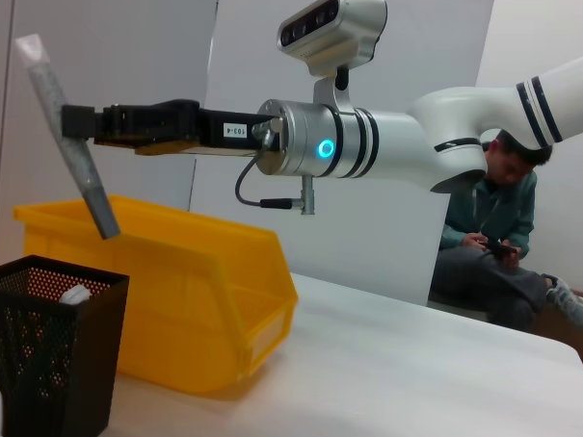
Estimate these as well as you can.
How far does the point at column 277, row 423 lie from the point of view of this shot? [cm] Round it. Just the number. 46
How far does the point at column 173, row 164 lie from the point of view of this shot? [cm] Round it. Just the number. 90
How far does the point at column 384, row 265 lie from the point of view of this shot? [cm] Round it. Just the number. 92
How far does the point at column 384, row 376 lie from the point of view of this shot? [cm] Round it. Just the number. 58
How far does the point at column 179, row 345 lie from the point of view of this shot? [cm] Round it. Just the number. 47
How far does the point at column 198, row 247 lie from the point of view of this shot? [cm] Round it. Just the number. 59
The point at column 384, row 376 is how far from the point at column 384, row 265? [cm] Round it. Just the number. 35
